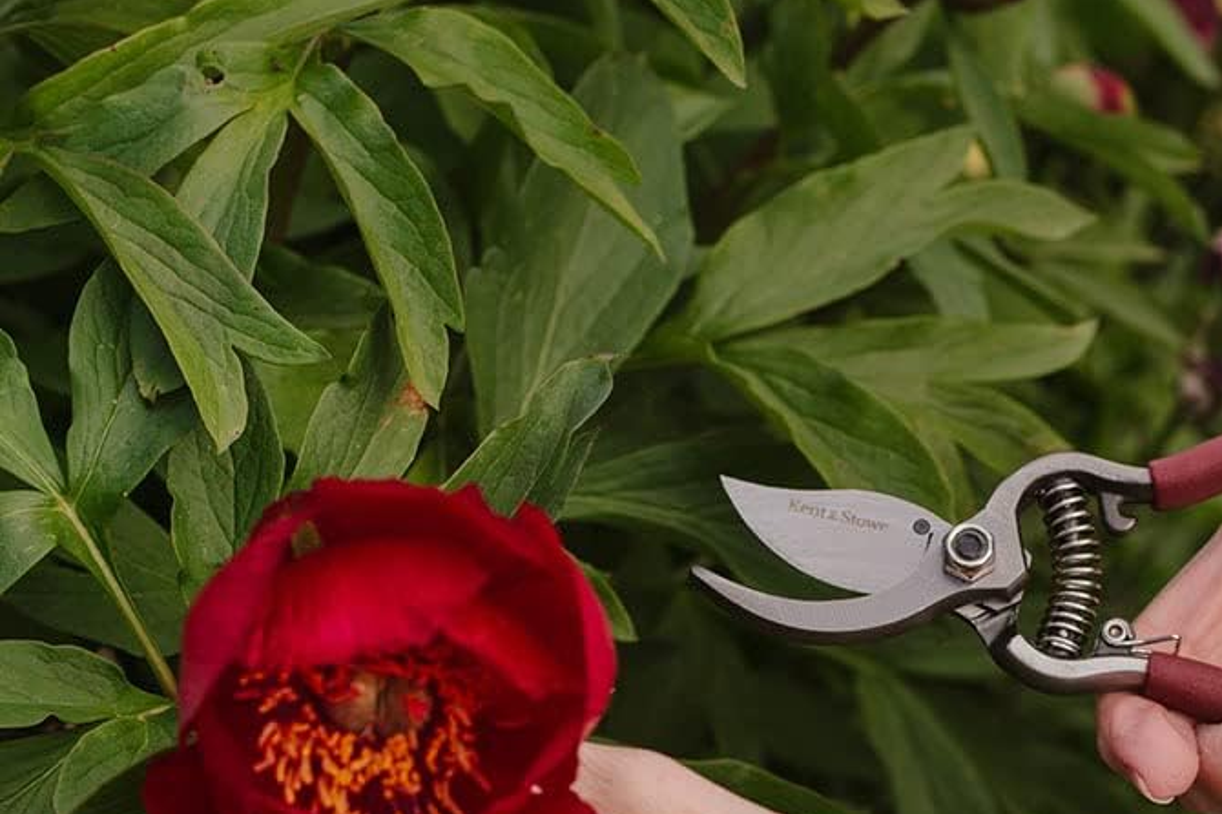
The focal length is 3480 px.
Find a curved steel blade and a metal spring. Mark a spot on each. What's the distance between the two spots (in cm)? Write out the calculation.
Curved steel blade: at (843, 612), depth ≈ 80.8 cm
Metal spring: at (1071, 568), depth ≈ 83.3 cm
Offset across the image ≈ 5.5 cm
Depth offset = 83.3 - 80.8 = 2.5 cm
Distance = sqrt(offset across the image^2 + depth offset^2) = sqrt(5.5^2 + 2.5^2) = 6.0 cm
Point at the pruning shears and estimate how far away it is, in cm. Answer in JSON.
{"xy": [1075, 522], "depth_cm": 83.8}
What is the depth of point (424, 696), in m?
0.657
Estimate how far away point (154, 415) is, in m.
0.752
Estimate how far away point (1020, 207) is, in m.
0.906
